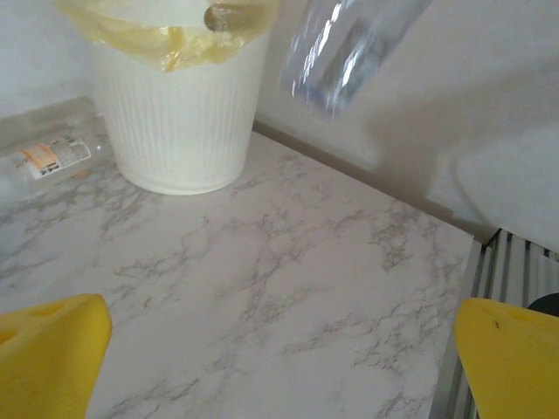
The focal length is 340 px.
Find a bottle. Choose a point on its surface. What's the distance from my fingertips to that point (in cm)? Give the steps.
Where the fingertips would meet: pixel (281, 314), depth ≈ 9.5 cm
Bottle: pixel (45, 161), depth ≈ 46.3 cm
Forward = object depth − fingertip depth = 46.3 − 9.5 = 36.8 cm
Right of the fingertips ≈ -31.9 cm
Down from the fingertips ≈ -9.3 cm
Distance = √(forward² + right² + down²) = √(36.8² + (-31.9)² + (-9.3)²) = 49.6 cm
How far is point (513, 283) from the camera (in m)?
0.51
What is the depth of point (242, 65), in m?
0.42
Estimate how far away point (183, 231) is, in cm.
47.4
